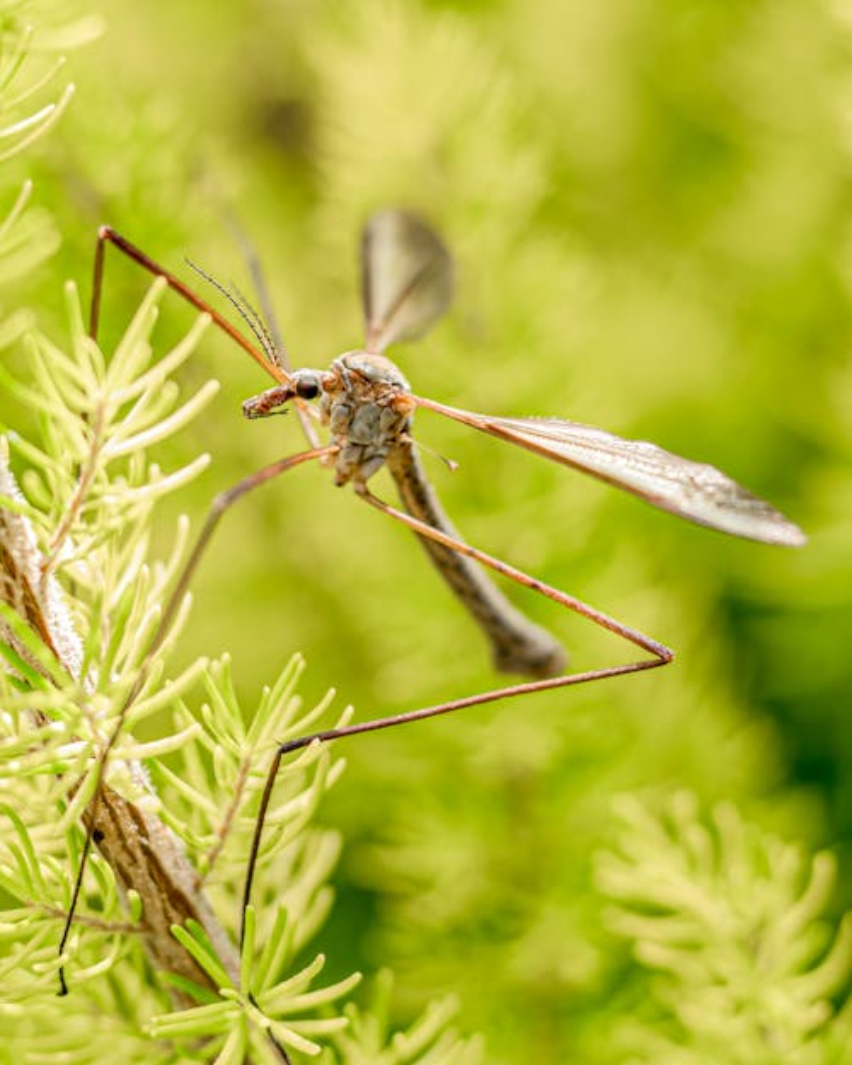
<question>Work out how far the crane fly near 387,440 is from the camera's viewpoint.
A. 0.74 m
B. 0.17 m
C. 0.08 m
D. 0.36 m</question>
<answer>C. 0.08 m</answer>
